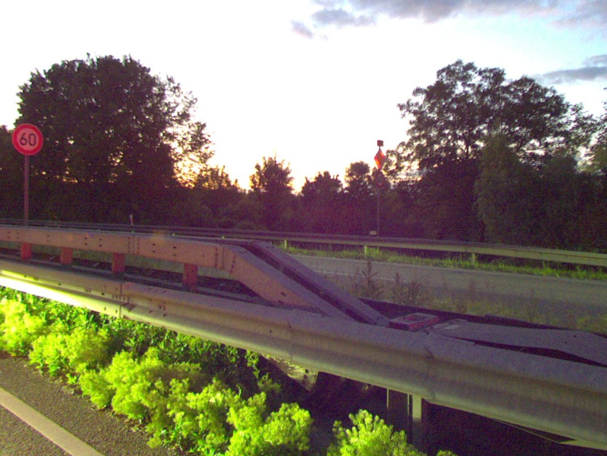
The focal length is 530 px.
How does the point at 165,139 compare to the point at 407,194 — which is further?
the point at 165,139

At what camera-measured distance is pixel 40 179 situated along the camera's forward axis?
4015cm

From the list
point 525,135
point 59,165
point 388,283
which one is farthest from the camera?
point 59,165

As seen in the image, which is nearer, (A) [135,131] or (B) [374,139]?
(B) [374,139]

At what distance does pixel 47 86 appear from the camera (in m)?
38.9

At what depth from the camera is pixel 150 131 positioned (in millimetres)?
32592

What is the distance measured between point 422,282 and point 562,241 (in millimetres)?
7904

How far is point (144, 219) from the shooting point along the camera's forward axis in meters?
36.3

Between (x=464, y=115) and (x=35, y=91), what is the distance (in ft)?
96.4

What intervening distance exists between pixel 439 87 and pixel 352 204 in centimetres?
950

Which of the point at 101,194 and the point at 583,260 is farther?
the point at 101,194

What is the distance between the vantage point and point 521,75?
32.6 meters

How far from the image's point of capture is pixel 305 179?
3068 inches

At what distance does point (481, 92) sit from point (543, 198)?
16175mm

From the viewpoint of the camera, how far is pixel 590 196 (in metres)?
17.1

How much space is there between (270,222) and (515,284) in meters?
31.2

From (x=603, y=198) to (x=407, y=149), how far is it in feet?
66.1

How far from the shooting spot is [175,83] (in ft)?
117

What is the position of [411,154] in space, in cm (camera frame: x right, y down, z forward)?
(784, -515, 3772)

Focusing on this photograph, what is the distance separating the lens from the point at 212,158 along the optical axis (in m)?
36.5

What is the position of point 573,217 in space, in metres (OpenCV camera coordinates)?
(8.81, -0.32, 17.02)

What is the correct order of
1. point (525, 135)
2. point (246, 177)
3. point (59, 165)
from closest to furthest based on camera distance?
point (525, 135) → point (59, 165) → point (246, 177)

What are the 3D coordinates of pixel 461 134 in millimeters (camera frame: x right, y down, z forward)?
(10532, -6038, 34619)
